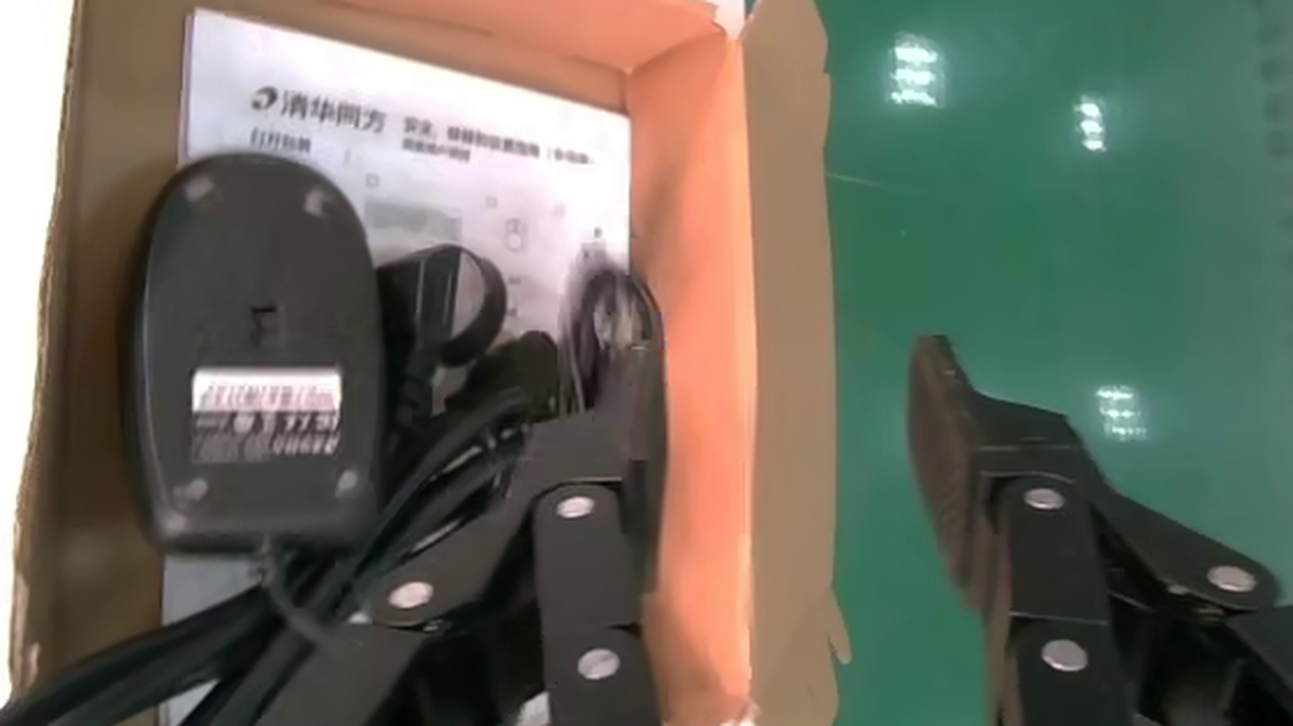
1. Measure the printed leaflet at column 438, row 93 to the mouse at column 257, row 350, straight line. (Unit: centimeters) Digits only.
10.7
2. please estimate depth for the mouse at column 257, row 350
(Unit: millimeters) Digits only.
234
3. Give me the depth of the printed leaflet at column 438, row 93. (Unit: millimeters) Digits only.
304
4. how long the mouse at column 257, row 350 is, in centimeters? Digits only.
9.4
